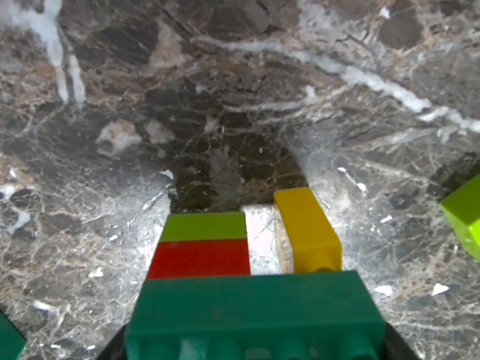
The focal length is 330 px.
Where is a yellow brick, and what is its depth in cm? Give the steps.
Location: (313, 238)
Opposite edges: (288, 236), (330, 224)
Apparent span = sqrt((330 - 288)^2 + (236 - 224)^2) = 44 px
Physical span: about 1.5 cm
Distance from the camera = focal length * physical span / apparent span = 330 * 1.5 / 44 = 11.2 cm
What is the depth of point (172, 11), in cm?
11.2
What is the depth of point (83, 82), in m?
0.116
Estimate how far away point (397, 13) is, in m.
0.118
